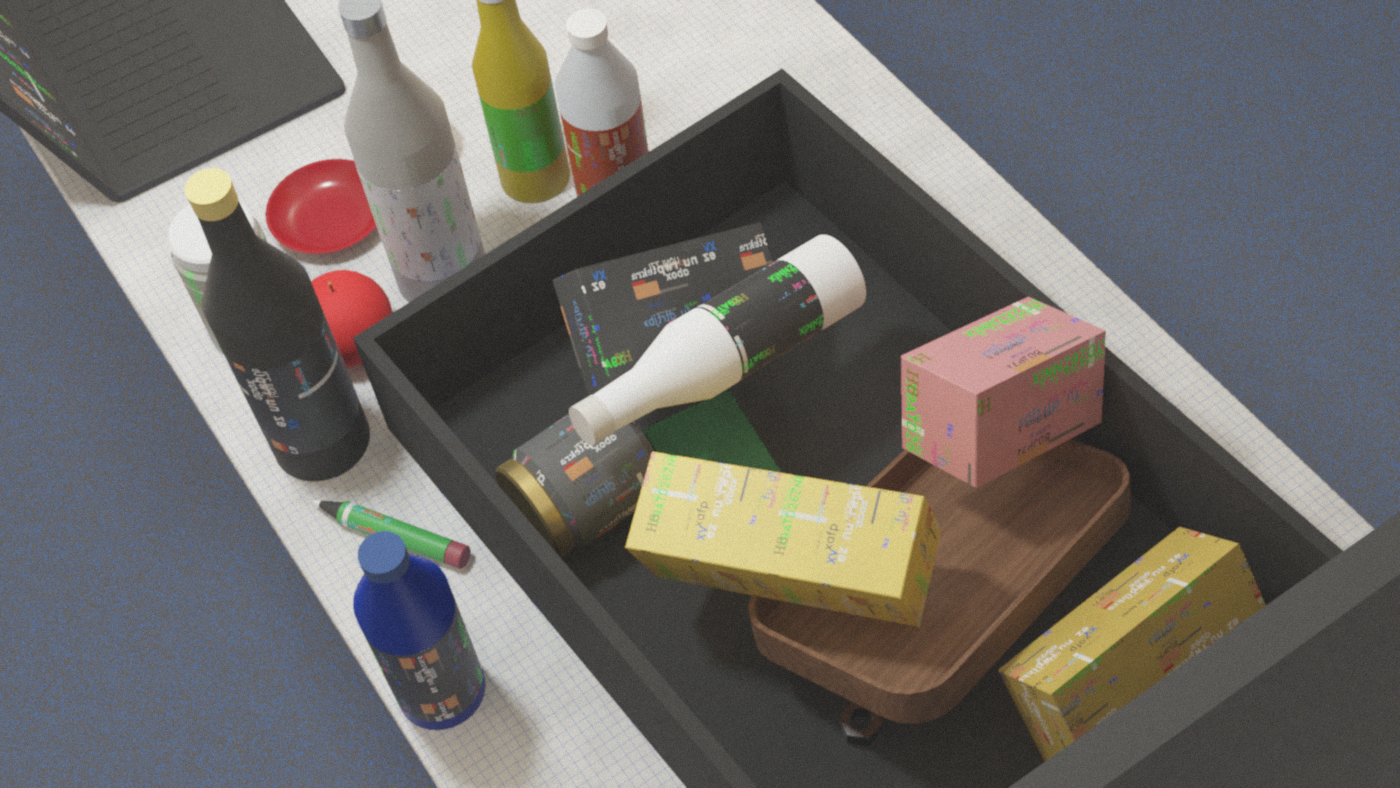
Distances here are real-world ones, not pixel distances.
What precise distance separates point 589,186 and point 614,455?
27.9 centimetres

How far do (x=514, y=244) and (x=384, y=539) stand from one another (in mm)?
307

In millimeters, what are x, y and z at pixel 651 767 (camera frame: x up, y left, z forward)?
(-255, 33, 1261)

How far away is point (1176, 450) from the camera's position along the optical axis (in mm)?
1261

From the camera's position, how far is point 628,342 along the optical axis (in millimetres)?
1304

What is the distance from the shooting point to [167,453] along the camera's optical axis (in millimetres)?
2503

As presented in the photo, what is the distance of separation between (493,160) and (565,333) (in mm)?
202

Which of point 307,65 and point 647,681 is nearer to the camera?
point 647,681

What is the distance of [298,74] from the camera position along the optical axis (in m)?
1.641

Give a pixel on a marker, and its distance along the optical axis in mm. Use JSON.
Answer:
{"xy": [408, 532], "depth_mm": 1359}

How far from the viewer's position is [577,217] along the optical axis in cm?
139.3

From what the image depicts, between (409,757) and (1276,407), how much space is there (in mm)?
1194

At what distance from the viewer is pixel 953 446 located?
1.236 metres

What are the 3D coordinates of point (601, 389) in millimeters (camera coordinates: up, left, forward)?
(3, 69, 1305)

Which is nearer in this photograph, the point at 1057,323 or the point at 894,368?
the point at 1057,323

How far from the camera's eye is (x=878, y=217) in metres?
1.436

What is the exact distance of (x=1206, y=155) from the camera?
8.732ft

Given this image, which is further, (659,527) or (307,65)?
(307,65)
